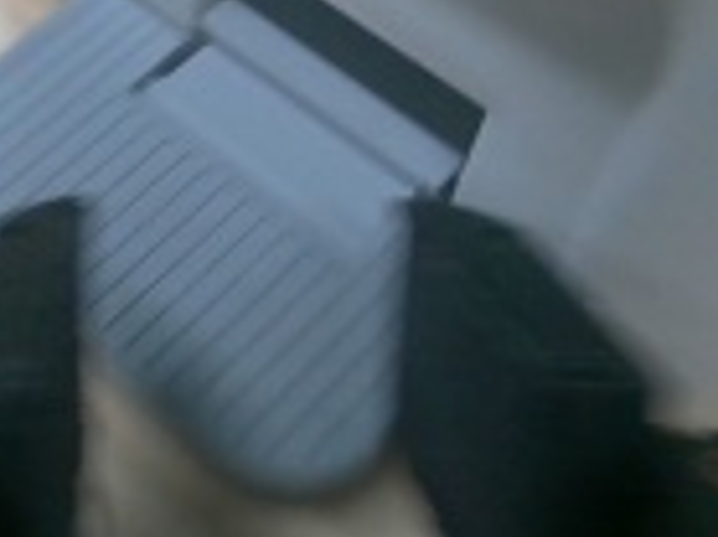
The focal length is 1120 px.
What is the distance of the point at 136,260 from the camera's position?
0.13 metres

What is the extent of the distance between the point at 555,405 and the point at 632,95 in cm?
4.0

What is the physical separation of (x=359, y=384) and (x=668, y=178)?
4.1 centimetres

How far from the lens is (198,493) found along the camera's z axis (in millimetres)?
125

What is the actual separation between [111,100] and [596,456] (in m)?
0.08

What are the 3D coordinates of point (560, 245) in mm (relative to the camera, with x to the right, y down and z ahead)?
(21, -3, 125)

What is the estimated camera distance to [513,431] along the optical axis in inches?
3.06

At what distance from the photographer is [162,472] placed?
12.5 cm

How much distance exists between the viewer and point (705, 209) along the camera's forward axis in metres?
0.11

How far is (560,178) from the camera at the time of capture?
12.1cm

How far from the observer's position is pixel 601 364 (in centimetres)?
7.8

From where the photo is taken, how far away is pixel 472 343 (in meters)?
0.08

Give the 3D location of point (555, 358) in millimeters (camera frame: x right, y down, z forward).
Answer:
(12, 6, 78)

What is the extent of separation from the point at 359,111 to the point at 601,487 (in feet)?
0.24

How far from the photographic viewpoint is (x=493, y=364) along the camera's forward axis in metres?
0.08

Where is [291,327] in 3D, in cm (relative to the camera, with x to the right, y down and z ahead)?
(-0.8, 0.7, 12.9)

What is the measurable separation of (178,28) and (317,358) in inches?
1.93
